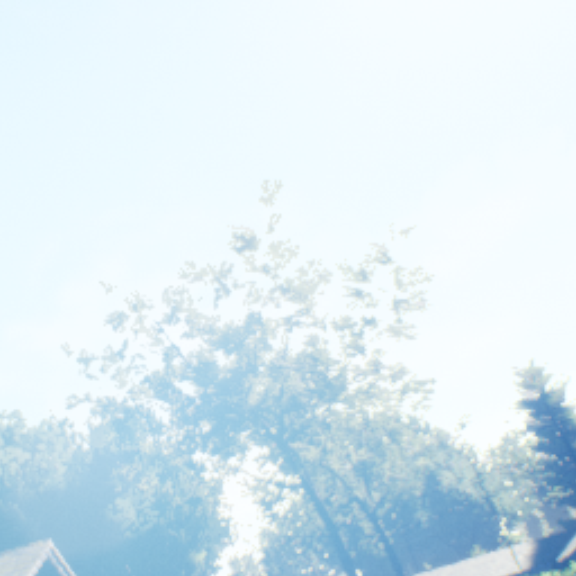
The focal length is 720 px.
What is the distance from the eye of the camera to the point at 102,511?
73821 mm

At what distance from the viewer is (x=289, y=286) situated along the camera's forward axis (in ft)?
112

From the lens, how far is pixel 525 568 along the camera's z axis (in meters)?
67.5

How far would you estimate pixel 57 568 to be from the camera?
422 inches
